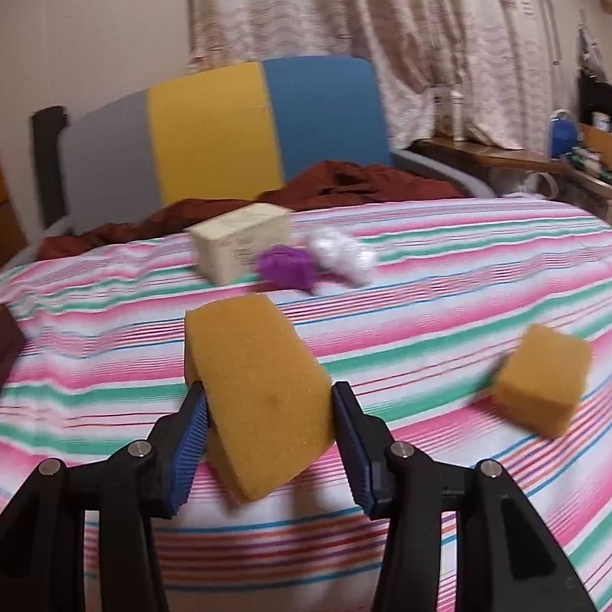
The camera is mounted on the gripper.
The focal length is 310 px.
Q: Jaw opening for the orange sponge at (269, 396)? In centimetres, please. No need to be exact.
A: 5 centimetres.
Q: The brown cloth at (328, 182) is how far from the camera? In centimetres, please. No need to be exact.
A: 58 centimetres.
